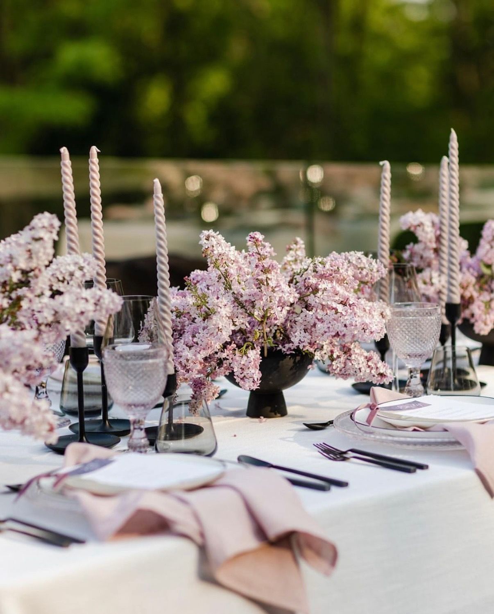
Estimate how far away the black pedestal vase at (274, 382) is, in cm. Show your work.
Opposite edges: (276, 349), (258, 418)
Actual size ≈ 11.3 cm
Size in pixels = √((276 - 258)² + (418 - 349)²) = 71 px
Focal length ≈ 1750 px
Distance = focal length × actual size / size in pixels = 1750 × 11.3 / 71 = 278.5 cm
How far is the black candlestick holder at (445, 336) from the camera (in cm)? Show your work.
Opposite edges: (446, 324), (442, 346)
Actual size ≈ 3.9 cm
Size in pixels = √((446 - 442)² + (346 - 324)²) = 22 px
Distance = focal length × actual size / size in pixels = 1750 × 3.9 / 22 = 310.2 cm
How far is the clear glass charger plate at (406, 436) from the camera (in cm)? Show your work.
Opposite edges: (333, 420), (462, 448)
Actual size ≈ 19.3 cm
Size in pixels = √((462 - 333)² + (448 - 420)²) = 132 px
Distance = focal length × actual size / size in pixels = 1750 × 19.3 / 132 = 255.9 cm
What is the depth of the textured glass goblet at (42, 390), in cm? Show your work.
Opposite edges: (53, 344), (58, 428)
Actual size ≈ 13.6 cm
Size in pixels = √((58 - 53)² + (428 - 344)²) = 84 px
Distance = focal length × actual size / size in pixels = 1750 × 13.6 / 84 = 283.3 cm
